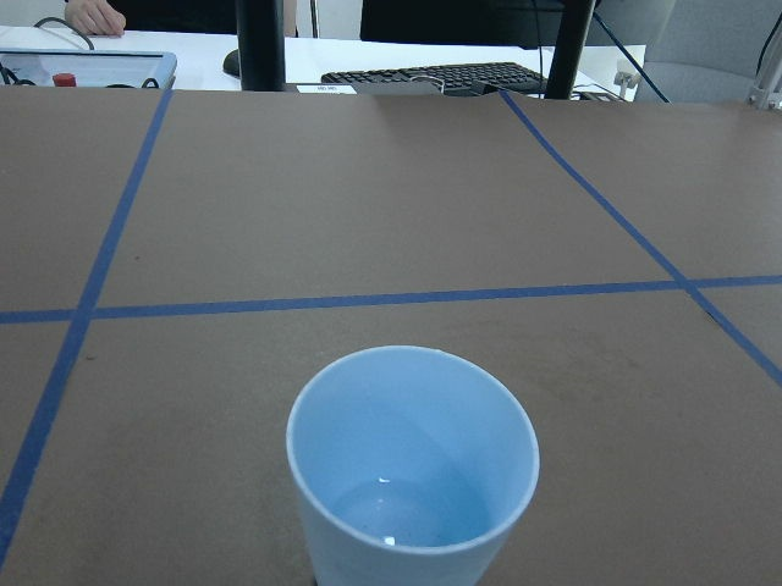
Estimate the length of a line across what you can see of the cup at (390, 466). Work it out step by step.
Physical span: about 7.1 cm
Endpoints: (290, 466), (538, 466)
Apparent span = 538 - 290 = 248 px
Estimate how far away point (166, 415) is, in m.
0.273
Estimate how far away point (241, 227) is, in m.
0.416
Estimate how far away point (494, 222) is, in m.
0.455
